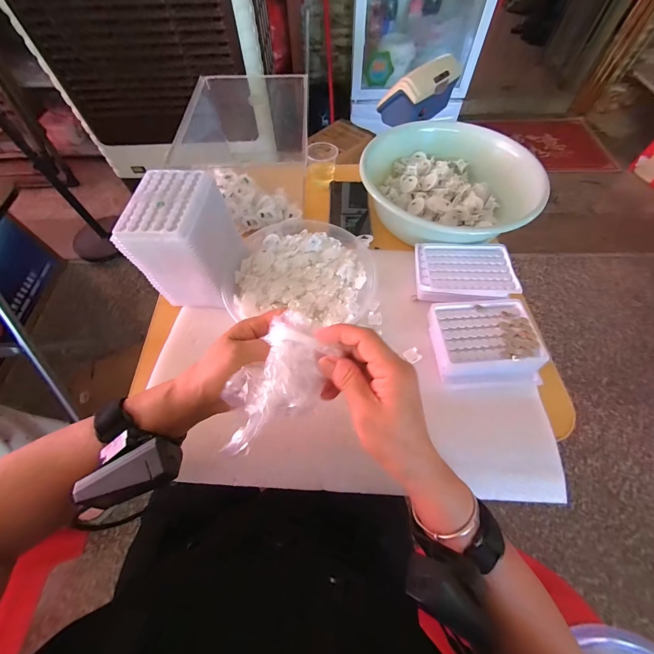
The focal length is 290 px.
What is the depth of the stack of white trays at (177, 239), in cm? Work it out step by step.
Opposite edges: (179, 170), (180, 307)
True size ≈ 19.9 cm
Size in pixels = sqrt((180 - 179)^2 + (307 - 170)^2) = 137 px
Depth = focal length * true size / size in pixels = 290 * 19.9 / 137 = 42.1 cm
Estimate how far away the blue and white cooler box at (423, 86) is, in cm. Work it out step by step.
Opposite edges: (381, 119), (460, 69)
True size ≈ 29.1 cm
Size in pixels = sqrt((460 - 381)^2 + (119 - 69)^2) = 93 px
Depth = focal length * true size / size in pixels = 290 * 29.1 / 93 = 90.7 cm
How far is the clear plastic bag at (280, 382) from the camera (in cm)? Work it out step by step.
Opposite edges: (315, 326), (224, 451)
True size ≈ 12.9 cm
Size in pixels = sqrt((315 - 224)^2 + (451 - 326)^2) = 155 px
Depth = focal length * true size / size in pixels = 290 * 12.9 / 155 = 24.1 cm
